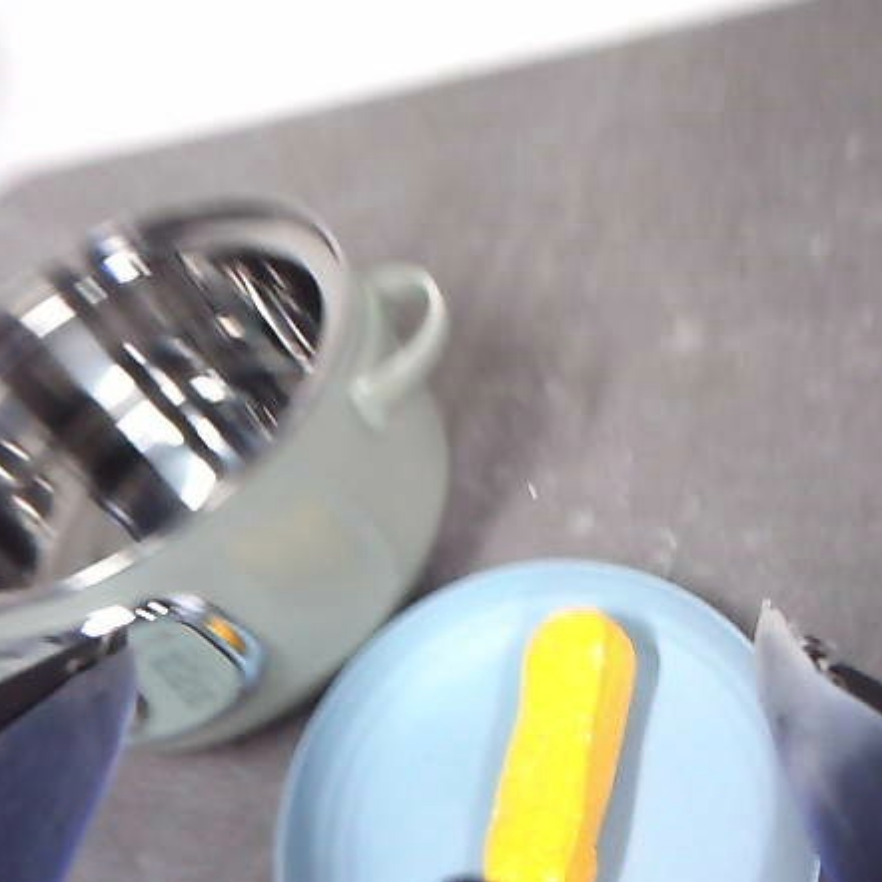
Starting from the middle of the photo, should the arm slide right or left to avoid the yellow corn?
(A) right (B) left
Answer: (B) left
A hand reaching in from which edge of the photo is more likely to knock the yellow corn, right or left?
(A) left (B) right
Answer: (B) right
